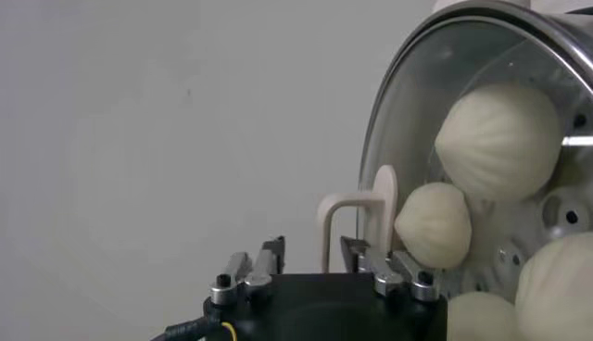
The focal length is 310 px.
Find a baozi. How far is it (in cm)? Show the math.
Position in the image: (498, 137)
Opposite edges: (484, 198), (512, 85)
Apparent size = sqrt((512 - 484)^2 + (198 - 85)^2) = 116 px
Actual size: about 7.4 cm
Depth = focal length * actual size / apparent size = 310 * 7.4 / 116 = 19.8 cm
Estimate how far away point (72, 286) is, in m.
0.498
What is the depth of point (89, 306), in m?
0.502
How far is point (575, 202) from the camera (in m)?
0.165
